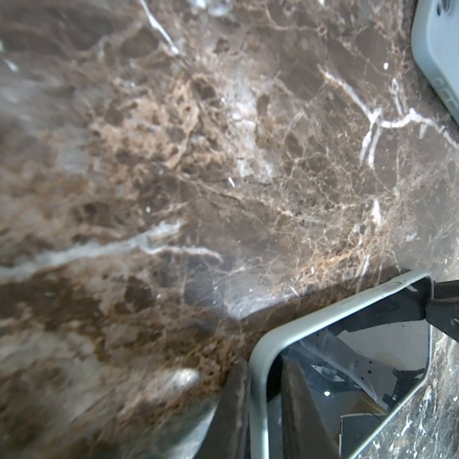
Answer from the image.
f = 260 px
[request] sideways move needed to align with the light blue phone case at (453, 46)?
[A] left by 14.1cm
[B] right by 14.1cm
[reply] [B] right by 14.1cm
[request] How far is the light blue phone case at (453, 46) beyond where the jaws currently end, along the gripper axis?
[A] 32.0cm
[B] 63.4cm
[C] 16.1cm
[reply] [C] 16.1cm
